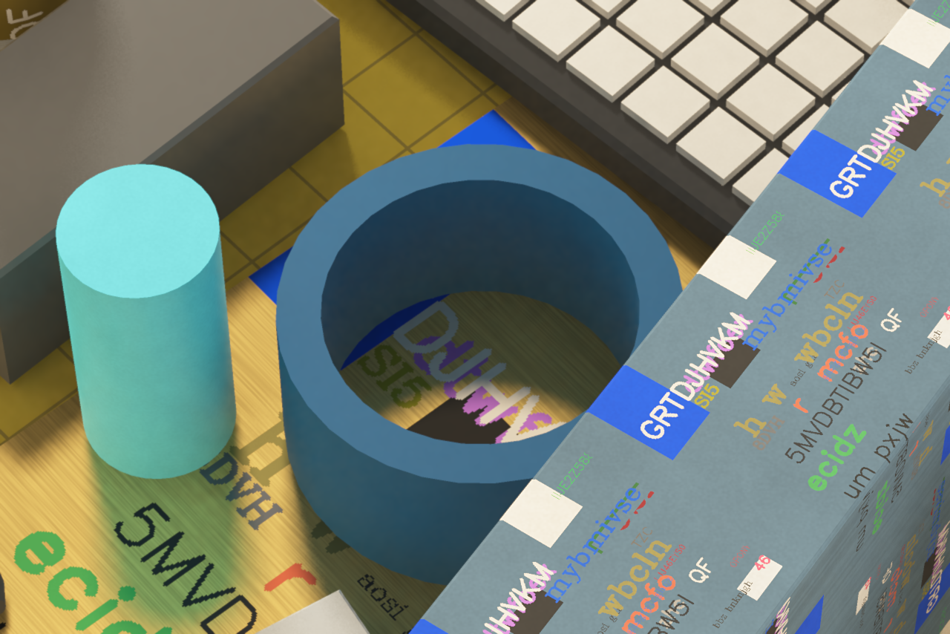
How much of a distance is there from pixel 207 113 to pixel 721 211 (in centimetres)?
13.1

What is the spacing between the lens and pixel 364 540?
1054mm

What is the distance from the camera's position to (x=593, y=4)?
44.67 inches

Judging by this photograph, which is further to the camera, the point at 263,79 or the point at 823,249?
the point at 263,79

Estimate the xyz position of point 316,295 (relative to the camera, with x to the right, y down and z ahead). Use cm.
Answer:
(-3.8, -0.5, 104.5)

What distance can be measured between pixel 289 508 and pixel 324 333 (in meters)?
0.044

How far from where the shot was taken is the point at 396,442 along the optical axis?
1022mm

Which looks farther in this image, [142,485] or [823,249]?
[142,485]

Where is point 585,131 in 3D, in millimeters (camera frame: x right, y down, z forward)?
(28, -47, 1118)

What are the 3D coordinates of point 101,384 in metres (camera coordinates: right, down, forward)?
(-0.089, 0.016, 1.045)

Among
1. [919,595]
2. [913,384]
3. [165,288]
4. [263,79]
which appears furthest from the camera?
[263,79]

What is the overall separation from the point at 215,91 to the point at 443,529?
0.130 meters

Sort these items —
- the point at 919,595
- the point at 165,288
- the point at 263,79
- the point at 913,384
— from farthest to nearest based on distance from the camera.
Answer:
the point at 263,79
the point at 165,288
the point at 919,595
the point at 913,384

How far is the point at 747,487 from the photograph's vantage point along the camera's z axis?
2.746ft

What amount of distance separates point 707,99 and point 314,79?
3.95 inches

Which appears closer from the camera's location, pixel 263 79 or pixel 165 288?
pixel 165 288

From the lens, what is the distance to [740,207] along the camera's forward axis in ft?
3.612

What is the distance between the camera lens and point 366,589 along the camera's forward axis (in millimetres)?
1056

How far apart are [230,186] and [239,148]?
1.3 cm

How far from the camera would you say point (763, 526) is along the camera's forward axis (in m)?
0.832

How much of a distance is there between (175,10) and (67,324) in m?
0.083

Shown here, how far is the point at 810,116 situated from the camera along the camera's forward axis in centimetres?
111.3

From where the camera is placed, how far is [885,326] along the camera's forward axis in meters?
0.857
